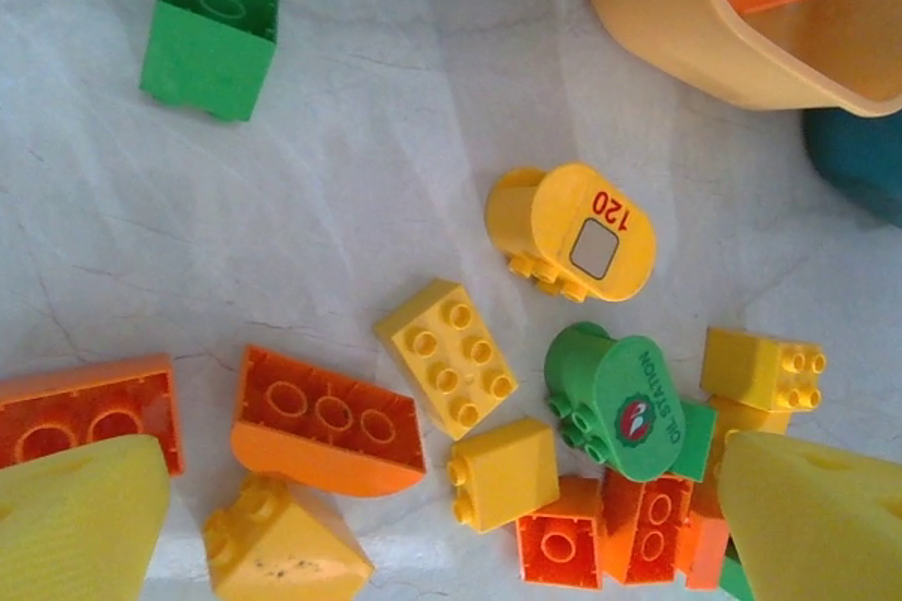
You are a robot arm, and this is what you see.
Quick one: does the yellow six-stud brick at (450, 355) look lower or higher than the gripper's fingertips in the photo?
The yellow six-stud brick at (450, 355) is higher in the photo.
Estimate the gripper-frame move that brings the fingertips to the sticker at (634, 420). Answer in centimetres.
The hand-frame displacement from the fingertips to the sticker at (634, 420) is 7.7 centimetres to the right, 9.2 centimetres down and 10.9 centimetres forward.
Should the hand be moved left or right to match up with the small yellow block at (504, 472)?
I'm going with right.
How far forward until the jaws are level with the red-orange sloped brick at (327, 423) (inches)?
The red-orange sloped brick at (327, 423): 3.1 inches.
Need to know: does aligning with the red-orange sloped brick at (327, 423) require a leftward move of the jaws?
Yes
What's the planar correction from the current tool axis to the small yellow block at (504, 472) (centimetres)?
In the gripper frame, pointing the fingers straight at the small yellow block at (504, 472) calls for a shift of 2.5 centimetres to the right and 10.5 centimetres down.
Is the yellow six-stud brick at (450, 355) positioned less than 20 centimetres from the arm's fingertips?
Yes
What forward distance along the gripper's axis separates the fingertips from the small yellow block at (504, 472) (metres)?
Close to 0.095 metres.
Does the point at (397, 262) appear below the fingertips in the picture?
No.
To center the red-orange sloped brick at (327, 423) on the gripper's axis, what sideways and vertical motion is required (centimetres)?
It's 3.6 centimetres to the left and 6.4 centimetres down.
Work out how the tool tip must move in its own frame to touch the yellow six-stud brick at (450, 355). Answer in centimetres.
The fingertips will meet the yellow six-stud brick at (450, 355) after a gripper-frame move of 0.4 centimetres to the right, 5.4 centimetres down and 10.0 centimetres forward.
